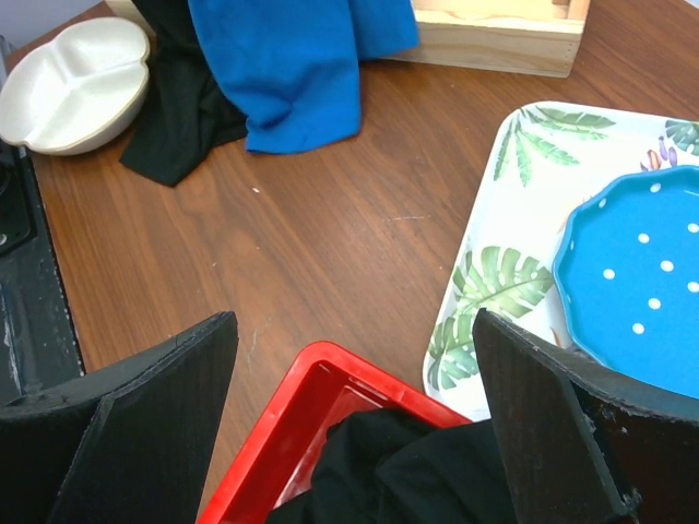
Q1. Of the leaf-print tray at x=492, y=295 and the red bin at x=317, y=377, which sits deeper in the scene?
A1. The leaf-print tray, I'd say.

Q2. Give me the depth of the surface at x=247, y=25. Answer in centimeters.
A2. Roughly 41.1 centimeters.

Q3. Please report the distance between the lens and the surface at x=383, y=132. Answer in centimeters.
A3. I'd estimate 44.1 centimeters.

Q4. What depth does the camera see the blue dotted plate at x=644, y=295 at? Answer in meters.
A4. Roughly 0.318 meters.

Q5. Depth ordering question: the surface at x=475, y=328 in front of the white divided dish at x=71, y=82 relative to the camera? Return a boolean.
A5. true

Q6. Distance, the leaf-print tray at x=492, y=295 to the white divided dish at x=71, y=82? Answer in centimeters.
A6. It's about 54.9 centimeters.

